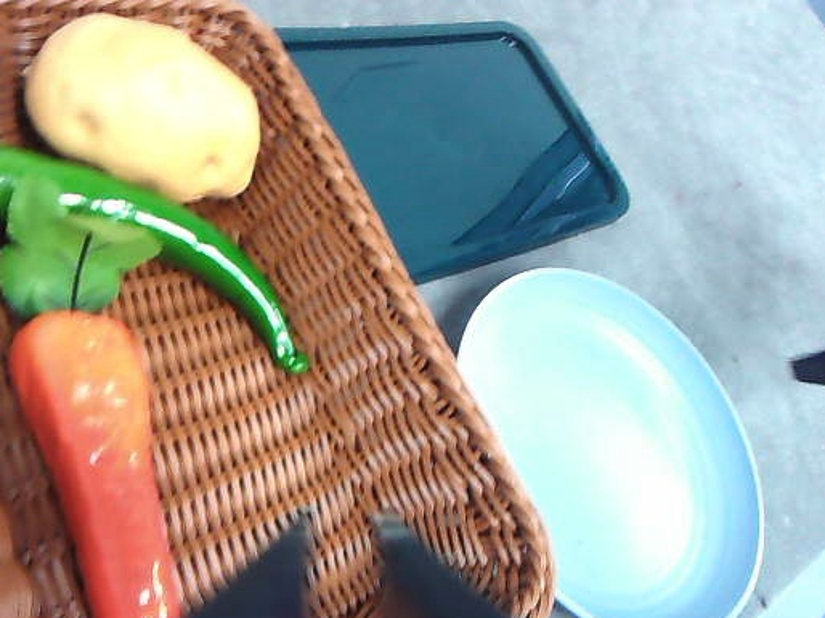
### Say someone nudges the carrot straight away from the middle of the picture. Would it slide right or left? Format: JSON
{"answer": "left"}

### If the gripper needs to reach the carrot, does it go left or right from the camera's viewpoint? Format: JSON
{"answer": "left"}

